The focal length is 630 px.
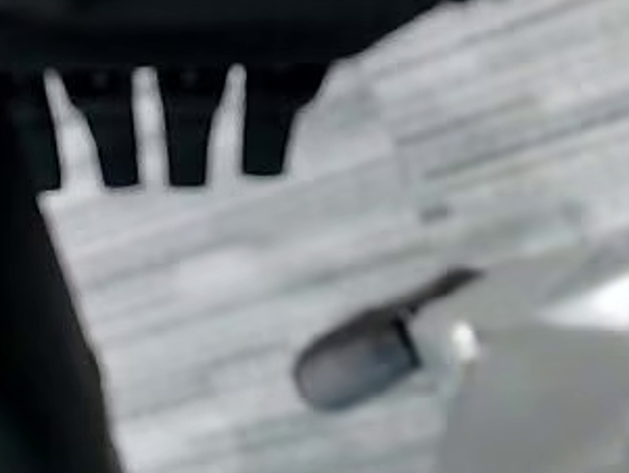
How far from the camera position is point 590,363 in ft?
0.872

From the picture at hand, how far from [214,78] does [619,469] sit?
0.134m

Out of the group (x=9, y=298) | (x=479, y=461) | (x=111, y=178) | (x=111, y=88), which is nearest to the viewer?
(x=9, y=298)

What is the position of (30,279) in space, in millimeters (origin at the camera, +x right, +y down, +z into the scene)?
(-34, 5, 71)

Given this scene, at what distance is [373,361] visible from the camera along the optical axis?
515 mm

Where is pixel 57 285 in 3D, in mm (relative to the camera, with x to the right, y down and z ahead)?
(-33, 7, 79)

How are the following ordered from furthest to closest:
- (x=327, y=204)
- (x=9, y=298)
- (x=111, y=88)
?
(x=327, y=204) > (x=111, y=88) > (x=9, y=298)

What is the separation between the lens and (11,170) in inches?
2.67

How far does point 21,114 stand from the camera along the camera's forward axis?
118 mm

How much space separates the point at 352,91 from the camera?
62.5cm

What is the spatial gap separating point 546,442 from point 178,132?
0.170m

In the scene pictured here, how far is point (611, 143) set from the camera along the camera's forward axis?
0.636 m

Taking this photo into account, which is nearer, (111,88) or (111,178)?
(111,88)

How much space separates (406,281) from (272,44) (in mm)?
560

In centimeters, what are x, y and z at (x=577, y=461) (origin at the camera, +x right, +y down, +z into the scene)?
(6.5, 5.7, 18.5)

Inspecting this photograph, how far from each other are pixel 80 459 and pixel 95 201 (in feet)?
1.899

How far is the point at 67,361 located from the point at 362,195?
1.815 feet

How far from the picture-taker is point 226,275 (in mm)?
625

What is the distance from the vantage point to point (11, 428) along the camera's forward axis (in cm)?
7.0

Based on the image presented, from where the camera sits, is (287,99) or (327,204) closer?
(287,99)

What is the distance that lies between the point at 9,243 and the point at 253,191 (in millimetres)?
557

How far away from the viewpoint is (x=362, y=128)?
0.625 meters

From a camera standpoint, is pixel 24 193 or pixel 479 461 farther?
pixel 479 461
